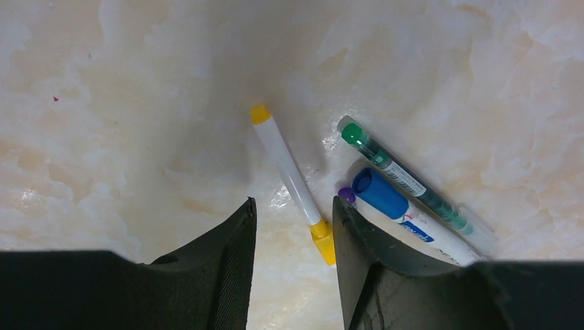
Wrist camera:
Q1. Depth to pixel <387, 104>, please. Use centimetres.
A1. 14.6 centimetres

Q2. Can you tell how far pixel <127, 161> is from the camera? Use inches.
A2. 5.7 inches

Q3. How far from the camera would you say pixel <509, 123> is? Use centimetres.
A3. 15.9 centimetres

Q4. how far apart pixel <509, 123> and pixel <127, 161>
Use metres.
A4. 0.200 metres

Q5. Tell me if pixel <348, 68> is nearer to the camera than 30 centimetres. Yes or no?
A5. yes

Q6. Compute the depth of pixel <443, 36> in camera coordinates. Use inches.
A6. 5.2 inches

